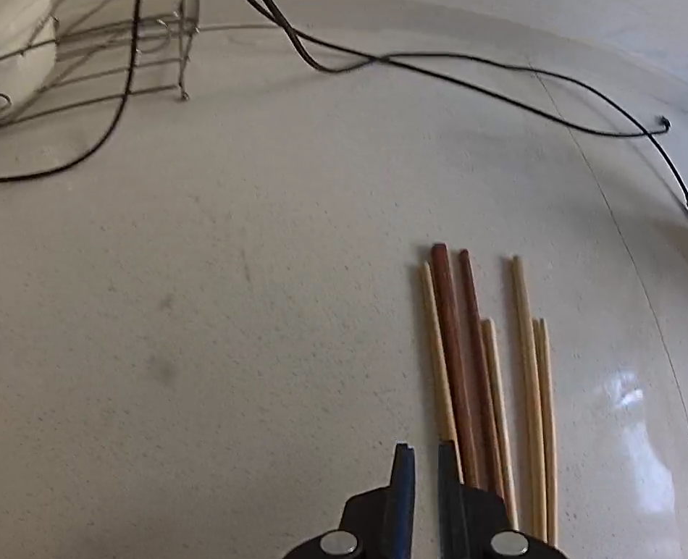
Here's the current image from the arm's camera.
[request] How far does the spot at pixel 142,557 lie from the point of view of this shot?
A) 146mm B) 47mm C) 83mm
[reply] A
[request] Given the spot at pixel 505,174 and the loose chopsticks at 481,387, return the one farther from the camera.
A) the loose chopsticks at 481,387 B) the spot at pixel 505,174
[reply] B
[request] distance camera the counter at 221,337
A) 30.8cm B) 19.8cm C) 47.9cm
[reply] B
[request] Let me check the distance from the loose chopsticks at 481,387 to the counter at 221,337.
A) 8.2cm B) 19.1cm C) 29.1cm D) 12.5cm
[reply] D
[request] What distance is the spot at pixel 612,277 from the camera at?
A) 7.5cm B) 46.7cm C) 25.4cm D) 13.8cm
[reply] C
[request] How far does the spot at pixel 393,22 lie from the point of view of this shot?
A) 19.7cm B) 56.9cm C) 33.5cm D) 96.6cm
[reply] C
